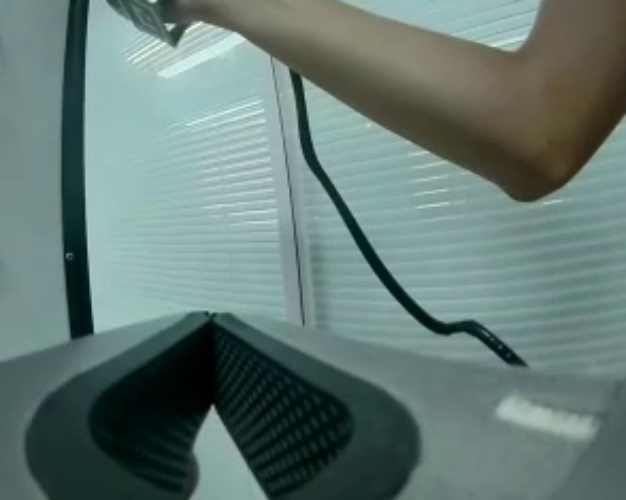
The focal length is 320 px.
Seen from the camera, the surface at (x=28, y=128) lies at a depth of 14.5cm.
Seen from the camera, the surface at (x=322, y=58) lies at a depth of 21.5cm.
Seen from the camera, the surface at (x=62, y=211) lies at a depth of 17.9cm.
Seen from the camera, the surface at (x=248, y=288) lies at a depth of 71.0cm.
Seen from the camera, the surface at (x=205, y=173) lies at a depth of 70.3cm.
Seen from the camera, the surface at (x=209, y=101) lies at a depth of 66.6cm.
